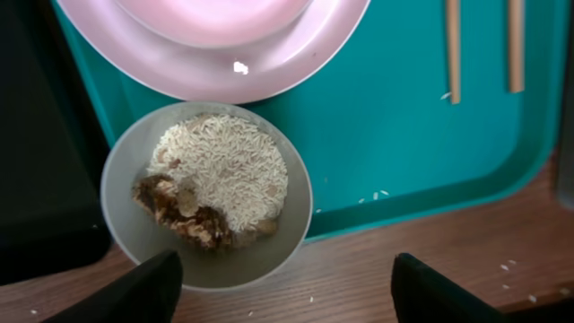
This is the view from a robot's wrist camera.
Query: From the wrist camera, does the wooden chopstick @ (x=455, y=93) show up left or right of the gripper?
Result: Right.
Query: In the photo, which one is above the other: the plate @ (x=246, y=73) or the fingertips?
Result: The plate @ (x=246, y=73).
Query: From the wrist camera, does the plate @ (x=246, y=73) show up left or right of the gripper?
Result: Left.
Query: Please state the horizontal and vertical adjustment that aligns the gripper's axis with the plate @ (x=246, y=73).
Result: Left 0.025 m, up 0.042 m.
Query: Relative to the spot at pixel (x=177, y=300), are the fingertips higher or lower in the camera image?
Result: Higher.
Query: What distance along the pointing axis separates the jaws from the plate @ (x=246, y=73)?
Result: 0.116 m.
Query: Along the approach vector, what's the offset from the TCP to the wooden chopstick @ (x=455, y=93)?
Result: 0.135 m.
